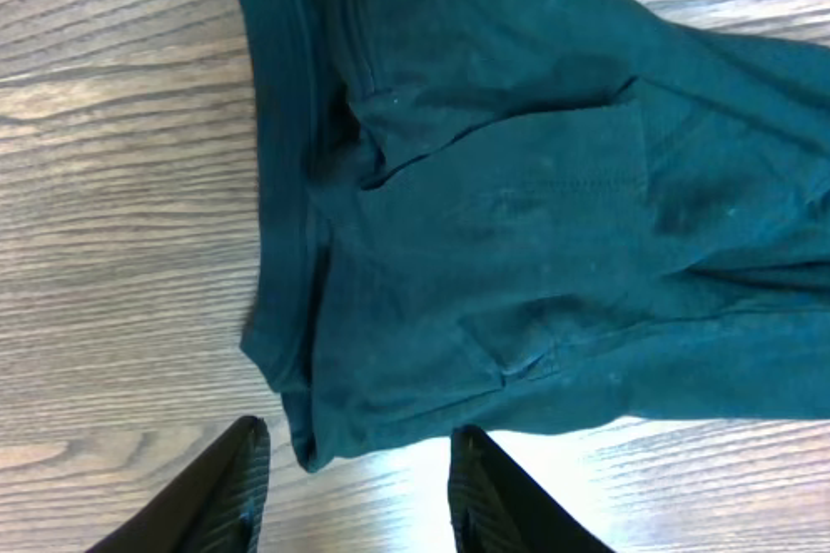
Operator: right shift needed to reach the T-shirt @ (578, 182)?
Robot: Yes
Operator: What is the depth value of the T-shirt @ (578, 182), in metres? Digits only.
Robot: 0.187
Operator: Operator here: in the gripper camera, should I jog up or down to aim at the T-shirt @ (578, 182)?
Robot: up
